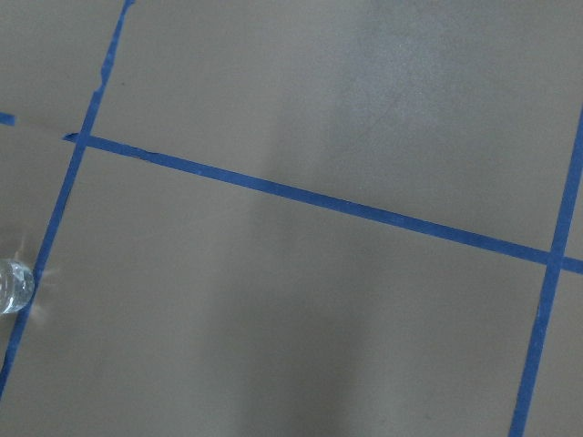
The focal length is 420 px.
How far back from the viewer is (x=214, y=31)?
37.2 centimetres

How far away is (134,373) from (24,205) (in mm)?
179

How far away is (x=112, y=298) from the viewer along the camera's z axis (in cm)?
35.4

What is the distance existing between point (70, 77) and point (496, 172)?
37.7 centimetres

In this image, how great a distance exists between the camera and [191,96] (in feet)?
1.204

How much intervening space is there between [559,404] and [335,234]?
8.07 inches

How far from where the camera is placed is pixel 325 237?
1.115 ft

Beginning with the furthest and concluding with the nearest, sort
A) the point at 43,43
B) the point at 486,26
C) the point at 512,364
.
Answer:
the point at 43,43, the point at 486,26, the point at 512,364

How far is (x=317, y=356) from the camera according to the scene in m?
0.330

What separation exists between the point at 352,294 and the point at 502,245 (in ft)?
0.397

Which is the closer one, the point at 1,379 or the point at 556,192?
the point at 556,192

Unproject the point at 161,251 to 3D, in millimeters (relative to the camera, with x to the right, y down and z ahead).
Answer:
(-110, 29, 354)

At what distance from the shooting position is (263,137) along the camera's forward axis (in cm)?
35.5

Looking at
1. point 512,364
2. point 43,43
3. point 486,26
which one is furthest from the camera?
point 43,43

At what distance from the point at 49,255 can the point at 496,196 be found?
37.4 cm

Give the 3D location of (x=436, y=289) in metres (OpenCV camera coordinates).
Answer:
(0.111, 0.056, 0.325)

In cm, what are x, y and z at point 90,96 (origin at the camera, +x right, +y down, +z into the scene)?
(-18.1, -10.9, 37.8)

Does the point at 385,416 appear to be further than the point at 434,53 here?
No

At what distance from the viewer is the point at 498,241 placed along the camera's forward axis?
32.4 centimetres

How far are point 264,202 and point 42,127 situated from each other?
0.712 feet

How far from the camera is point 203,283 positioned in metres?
0.347

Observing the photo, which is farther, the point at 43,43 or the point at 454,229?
the point at 43,43

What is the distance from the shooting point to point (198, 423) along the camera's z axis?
13.15 inches
